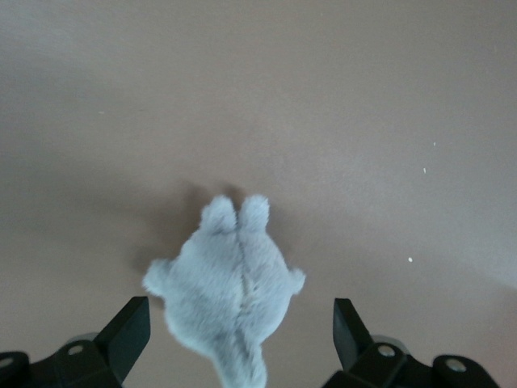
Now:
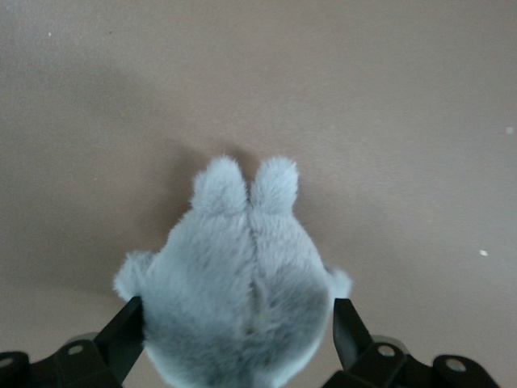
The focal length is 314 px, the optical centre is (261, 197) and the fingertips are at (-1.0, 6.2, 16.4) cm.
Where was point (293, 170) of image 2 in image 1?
[266, 203]
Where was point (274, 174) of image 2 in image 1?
[253, 206]
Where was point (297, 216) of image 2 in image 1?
[269, 233]
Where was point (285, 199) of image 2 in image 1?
[261, 222]
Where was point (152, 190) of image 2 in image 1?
[168, 213]
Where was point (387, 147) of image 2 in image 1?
[334, 183]
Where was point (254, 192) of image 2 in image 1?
[240, 218]
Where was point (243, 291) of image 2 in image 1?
[237, 281]
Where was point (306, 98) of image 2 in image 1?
[276, 150]
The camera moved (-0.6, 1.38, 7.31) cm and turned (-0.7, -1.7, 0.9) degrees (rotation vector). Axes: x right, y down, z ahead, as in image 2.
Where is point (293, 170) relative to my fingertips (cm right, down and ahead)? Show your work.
In image 1: (266, 203)
Lens distortion: small
Without the rotation = (266, 203) rotated by (0.7, 1.7, -0.9) degrees = (275, 199)
Disparity in y = 199 - 170 = 29 px
Pixels from centre = 199 - 197 = 2 px
Depth = (focal length * move down - pixels from centre * move ahead) / disparity = (314 * 1.38 - 2 * 7.31) / 29 = (433.32 - 14.62) / 29 = 418.7 / 29 = 14.4 cm
Right of the camera = (x - centre x) * depth / focal length = (293 - 261) * 14.4 / 314 = 1.5 cm
Down from the camera = (y - centre y) * depth / focal length = (170 - 197) * 14.4 / 314 = -1.2 cm
Offset = (right, down, depth) - fingertips = (1.5, -1.2, 14.4) - (-1.0, 6.2, 16.4) = (2.5, -7.4, -2.0) cm
Would closing now pinch that exact spot? no
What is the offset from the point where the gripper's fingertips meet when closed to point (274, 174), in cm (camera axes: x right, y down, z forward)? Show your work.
In image 1: (253, 206)
Lens distortion: small
Without the rotation = (253, 206) rotated by (0.7, 1.7, -0.9) degrees = (262, 202)
Disparity in y = 202 - 174 = 28 px
Pixels from centre = 202 - 197 = 5 px
Depth = (focal length * move down - pixels from centre * move ahead) / disparity = (314 * 1.38 - 5 * 7.31) / 28 = (433.32 - 36.55) / 28 = 396.77 / 28 = 14.2 cm
Right of the camera = (x - centre x) * depth / focal length = (274 - 261) * 14.2 / 314 = 0.6 cm
Down from the camera = (y - centre y) * depth / focal length = (174 - 197) * 14.2 / 314 = -1.0 cm
Offset = (right, down, depth) - fingertips = (0.6, -1.0, 14.2) - (-1.0, 6.2, 16.4) = (1.6, -7.2, -2.2) cm
Would closing now pinch that exact spot? no
